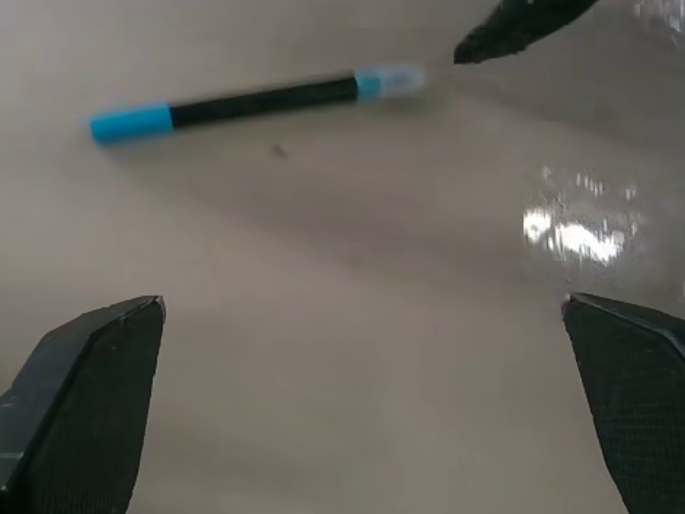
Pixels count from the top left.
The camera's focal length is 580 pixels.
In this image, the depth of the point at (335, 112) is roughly 25 cm.
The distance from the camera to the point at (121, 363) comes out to 8 cm.
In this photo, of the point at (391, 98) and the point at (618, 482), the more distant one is the point at (391, 98).
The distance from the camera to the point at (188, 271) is 20 cm.
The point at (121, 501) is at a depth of 7 cm.
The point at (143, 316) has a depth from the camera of 9 cm.
